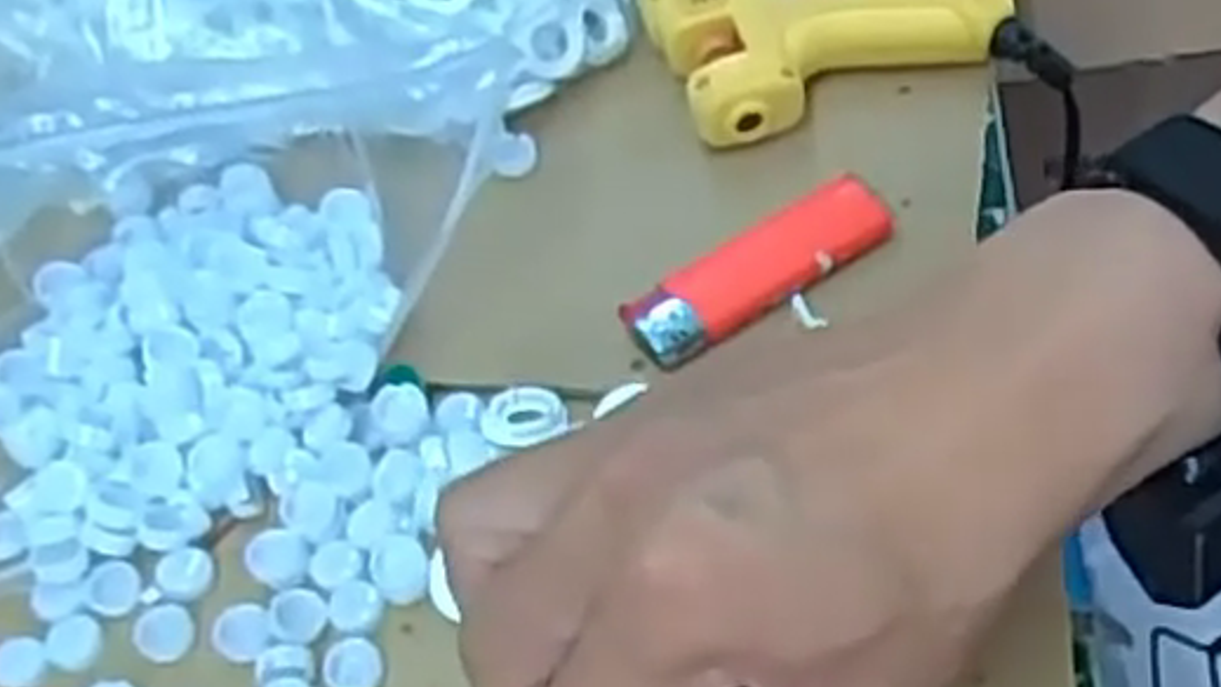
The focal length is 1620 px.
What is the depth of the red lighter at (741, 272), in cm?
46.2
